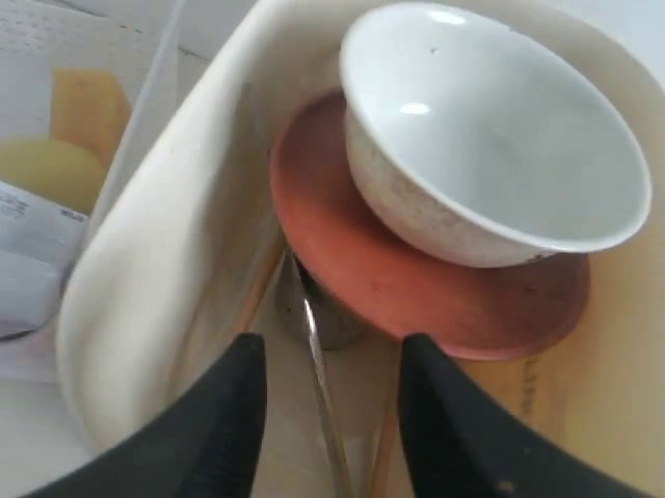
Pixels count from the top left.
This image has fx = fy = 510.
- If the gripper moves 100 mm in the direction it points, is it still short of the terracotta plate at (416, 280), or not? Yes or no?
- No.
- I need to know whether the metal knife is less than 200 mm from the hand's fingertips. Yes or no?
- Yes.
- What side-to-side motion aligns the claw with the terracotta plate?
- Approximately 30 mm right.
